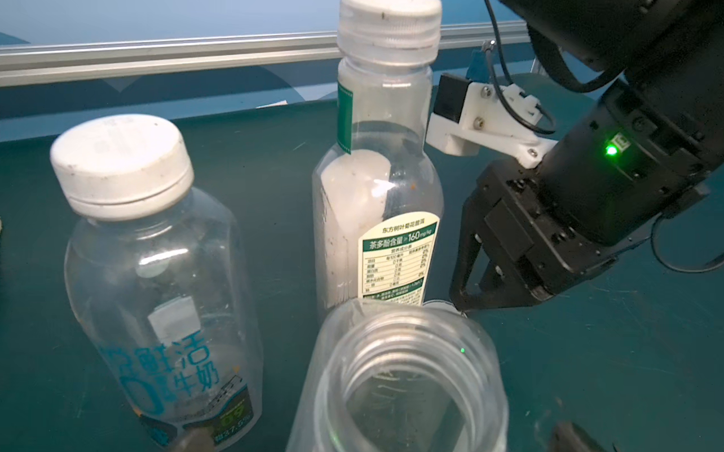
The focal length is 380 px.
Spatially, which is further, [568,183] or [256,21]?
[256,21]

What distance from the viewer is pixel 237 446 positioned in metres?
0.214

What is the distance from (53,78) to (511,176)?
18.62 inches

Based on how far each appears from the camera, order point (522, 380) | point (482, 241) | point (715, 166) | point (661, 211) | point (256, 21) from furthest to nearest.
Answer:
point (256, 21)
point (522, 380)
point (482, 241)
point (661, 211)
point (715, 166)

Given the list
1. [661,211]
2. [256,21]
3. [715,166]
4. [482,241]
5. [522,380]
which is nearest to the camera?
[715,166]

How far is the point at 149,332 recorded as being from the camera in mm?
142

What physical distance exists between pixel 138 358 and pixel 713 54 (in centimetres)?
22.6

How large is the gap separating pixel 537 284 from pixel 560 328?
0.423 feet

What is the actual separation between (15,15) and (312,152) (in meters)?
0.331

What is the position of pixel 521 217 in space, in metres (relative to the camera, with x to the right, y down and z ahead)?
(0.075, -0.003, 0.172)

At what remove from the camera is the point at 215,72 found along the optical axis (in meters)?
0.506

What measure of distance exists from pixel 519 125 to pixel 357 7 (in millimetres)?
118

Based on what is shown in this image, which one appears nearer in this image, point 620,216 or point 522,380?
point 620,216

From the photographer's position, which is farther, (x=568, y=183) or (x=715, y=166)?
(x=568, y=183)

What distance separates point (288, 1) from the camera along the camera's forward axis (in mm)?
508

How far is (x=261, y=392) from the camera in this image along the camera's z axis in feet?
0.755

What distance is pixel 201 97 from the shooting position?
51.5 cm

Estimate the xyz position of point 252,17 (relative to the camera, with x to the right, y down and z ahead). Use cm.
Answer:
(-14.2, -25.6, 50.2)

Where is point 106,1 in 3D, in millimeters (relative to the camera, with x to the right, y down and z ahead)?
(-283, -235, 436)

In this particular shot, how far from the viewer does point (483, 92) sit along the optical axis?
213 millimetres

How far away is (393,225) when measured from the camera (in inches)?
6.77

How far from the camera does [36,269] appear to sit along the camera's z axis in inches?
11.74

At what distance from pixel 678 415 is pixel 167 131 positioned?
32.4cm
